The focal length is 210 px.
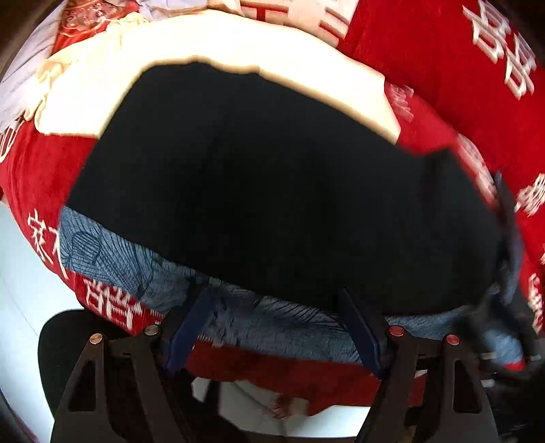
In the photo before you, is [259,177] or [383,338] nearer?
[383,338]

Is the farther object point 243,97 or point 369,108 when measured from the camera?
point 369,108

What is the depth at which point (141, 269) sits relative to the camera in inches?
4.32

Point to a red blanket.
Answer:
[442,68]

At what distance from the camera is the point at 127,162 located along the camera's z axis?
0.12 meters

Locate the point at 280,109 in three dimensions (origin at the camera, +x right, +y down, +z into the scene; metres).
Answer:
(0.004, -0.093, 0.141)

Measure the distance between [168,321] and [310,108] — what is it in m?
0.17

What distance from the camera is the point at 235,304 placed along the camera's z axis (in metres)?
0.11

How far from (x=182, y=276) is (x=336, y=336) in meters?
0.10

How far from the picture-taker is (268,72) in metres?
0.19

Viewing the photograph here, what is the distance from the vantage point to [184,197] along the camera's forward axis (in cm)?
11.9

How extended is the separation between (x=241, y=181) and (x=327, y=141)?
69mm

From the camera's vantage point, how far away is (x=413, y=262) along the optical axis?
126 mm

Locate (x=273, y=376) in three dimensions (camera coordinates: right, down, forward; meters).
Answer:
(-0.001, 0.104, 0.125)

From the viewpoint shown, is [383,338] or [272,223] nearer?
[383,338]

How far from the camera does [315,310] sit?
11.4 cm

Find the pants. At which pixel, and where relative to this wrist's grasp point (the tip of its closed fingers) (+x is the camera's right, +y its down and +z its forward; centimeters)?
(282, 190), offset (0.5, -6.0, -0.3)

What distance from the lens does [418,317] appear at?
0.12 m

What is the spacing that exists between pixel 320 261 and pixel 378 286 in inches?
1.67
